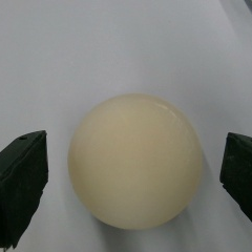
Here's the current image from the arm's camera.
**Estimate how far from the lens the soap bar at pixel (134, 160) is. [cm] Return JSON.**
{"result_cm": 10.3}

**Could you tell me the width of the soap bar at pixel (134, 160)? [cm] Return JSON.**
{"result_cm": 6.4}

